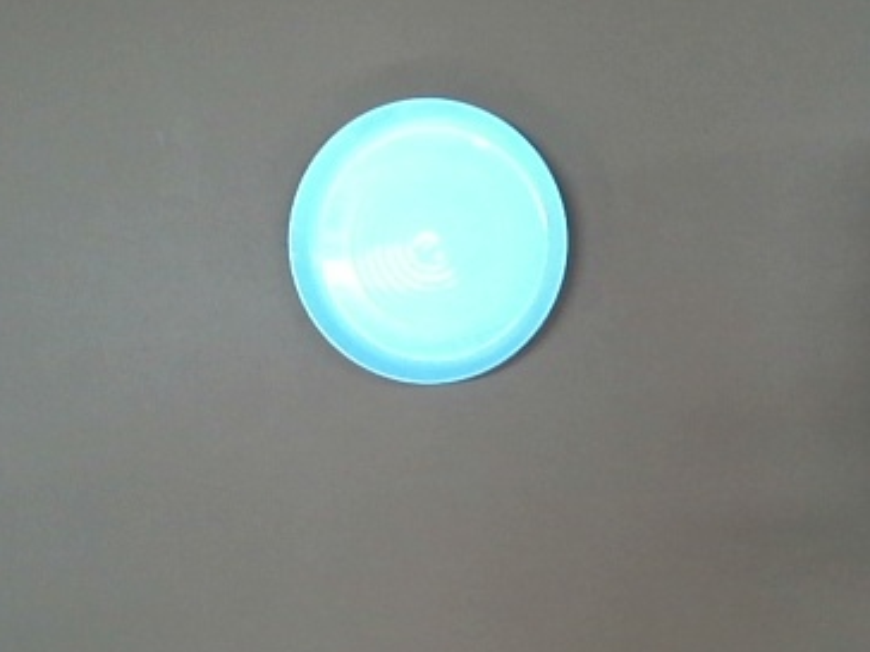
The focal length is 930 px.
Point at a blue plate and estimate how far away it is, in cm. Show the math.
Location: (429, 211)
Opposite edges: (429, 99), (429, 383)
Apparent span = 383 - 99 = 284 px
Physical span ≈ 18.6 cm
Distance = focal length · physical span / apparent span = 930 · 18.6 / 284 = 60.9 cm
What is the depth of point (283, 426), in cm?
64.9
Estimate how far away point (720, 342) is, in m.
0.63
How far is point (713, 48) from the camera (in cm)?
60.4
